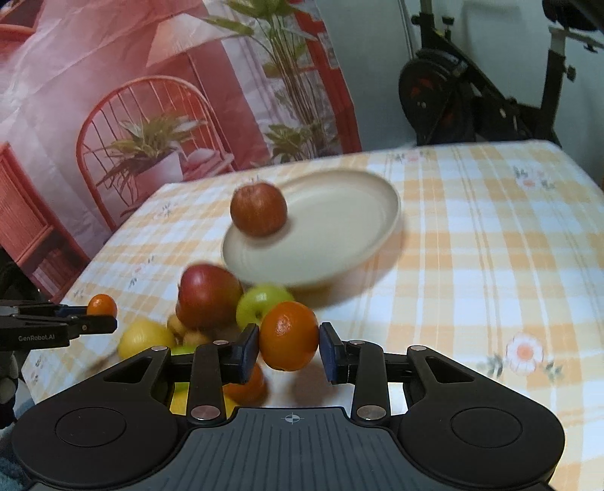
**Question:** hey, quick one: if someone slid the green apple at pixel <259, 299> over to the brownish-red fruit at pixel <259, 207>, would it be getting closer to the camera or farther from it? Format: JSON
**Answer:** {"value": "farther"}

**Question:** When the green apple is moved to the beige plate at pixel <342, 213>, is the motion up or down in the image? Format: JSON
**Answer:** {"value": "up"}

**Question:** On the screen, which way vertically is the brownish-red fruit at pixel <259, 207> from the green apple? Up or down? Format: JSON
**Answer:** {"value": "up"}

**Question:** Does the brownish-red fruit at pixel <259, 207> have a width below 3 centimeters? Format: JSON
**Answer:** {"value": false}

